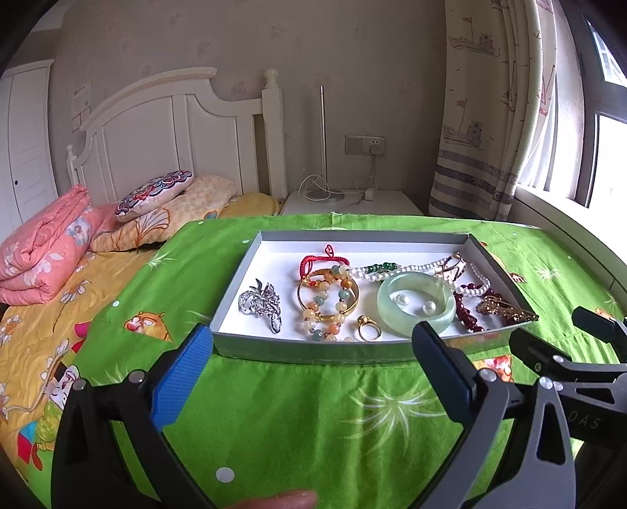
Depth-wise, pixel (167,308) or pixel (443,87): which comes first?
Pixel (167,308)
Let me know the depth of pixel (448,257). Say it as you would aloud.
Eleven inches
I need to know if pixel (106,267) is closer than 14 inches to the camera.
Nope
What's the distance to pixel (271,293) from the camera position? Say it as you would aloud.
Nine inches
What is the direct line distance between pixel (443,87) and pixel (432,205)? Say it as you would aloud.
Twenty-three inches
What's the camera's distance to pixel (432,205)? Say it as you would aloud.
Thirty-one inches
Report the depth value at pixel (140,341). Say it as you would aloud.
Seven inches
